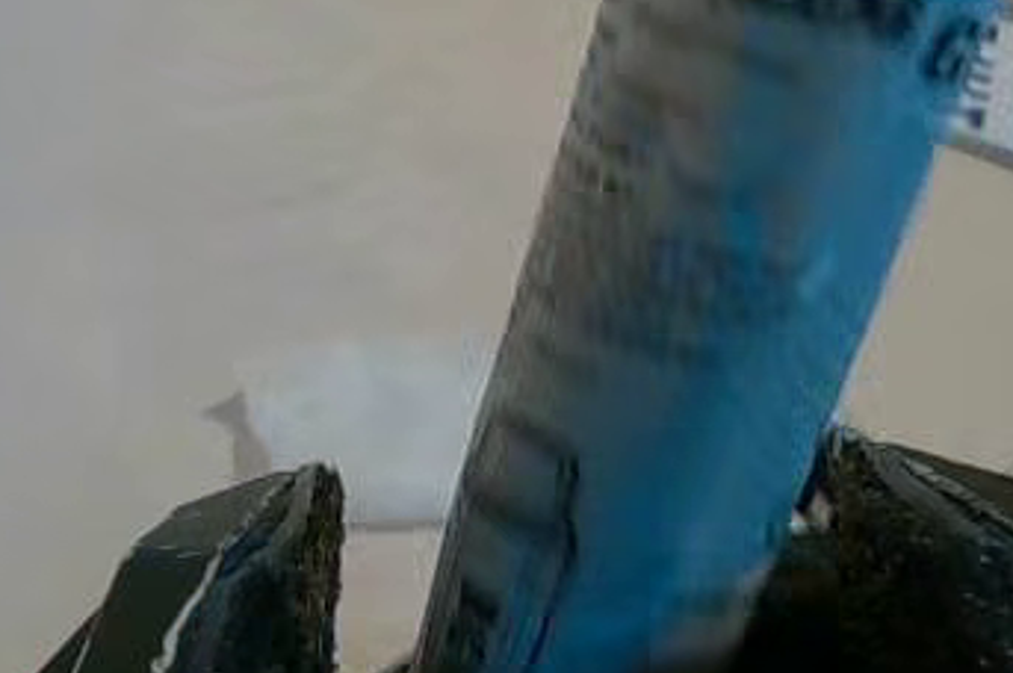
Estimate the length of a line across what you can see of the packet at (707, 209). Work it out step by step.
Real span ≈ 2.2 cm
Endpoints: (559, 149), (884, 281)
Apparent span = √((884 − 559)² + (281 − 149)²) = 351 px
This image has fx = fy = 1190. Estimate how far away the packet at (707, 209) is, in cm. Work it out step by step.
Distance = focal length × real span / apparent span = 1190 × 2.2 / 351 = 7.5 cm
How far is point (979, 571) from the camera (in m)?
0.079
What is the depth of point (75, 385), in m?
0.343
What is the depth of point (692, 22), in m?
0.068
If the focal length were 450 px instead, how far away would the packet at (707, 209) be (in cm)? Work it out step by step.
Distance = focal length × real span / apparent span = 450 × 2.2 / 351 = 2.8 cm
